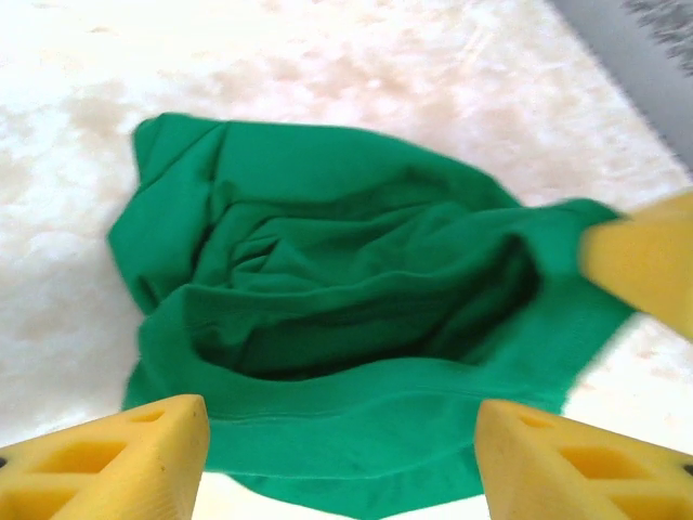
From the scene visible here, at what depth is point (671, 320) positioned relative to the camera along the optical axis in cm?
10.8

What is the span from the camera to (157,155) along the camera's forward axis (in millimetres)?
318

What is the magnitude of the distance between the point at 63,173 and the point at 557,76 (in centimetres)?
55.7

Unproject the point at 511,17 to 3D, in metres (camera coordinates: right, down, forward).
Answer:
(0.231, -0.330, 0.566)

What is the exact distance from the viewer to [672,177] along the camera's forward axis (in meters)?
0.510

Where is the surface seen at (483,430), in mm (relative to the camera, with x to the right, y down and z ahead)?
(31, 36, 91)

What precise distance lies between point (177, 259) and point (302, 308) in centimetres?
9.6

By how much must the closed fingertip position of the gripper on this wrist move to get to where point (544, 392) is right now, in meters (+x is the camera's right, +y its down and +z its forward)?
(0.074, 0.013, 0.062)

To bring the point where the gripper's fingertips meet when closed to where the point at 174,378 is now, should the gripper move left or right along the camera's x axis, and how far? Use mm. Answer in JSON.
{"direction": "left", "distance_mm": 74}

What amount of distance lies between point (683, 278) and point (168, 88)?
38.3cm

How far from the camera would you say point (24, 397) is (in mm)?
245

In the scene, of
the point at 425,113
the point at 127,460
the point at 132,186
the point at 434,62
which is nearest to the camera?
the point at 127,460

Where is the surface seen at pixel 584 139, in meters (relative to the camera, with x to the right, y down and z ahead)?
(0.287, -0.146, 0.495)

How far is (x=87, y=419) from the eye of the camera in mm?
249

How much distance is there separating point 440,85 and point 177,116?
0.936 ft

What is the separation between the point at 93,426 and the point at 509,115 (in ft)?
1.652

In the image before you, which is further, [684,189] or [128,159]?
[684,189]

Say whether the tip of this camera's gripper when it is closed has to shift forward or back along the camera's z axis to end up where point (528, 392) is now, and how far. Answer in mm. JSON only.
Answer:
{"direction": "forward", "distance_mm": 63}

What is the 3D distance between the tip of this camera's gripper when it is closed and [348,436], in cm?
9.6

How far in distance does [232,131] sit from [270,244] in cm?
9.5

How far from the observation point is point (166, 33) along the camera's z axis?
0.391 metres

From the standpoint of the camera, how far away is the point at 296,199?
0.318 metres

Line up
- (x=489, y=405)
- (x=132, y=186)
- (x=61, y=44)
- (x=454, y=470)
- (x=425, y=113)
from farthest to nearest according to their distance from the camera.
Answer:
(x=425, y=113) → (x=61, y=44) → (x=132, y=186) → (x=454, y=470) → (x=489, y=405)

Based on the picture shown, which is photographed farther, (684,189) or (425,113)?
(684,189)

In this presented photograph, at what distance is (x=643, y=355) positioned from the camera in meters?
0.379

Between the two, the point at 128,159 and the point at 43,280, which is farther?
the point at 128,159

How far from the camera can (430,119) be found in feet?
1.436
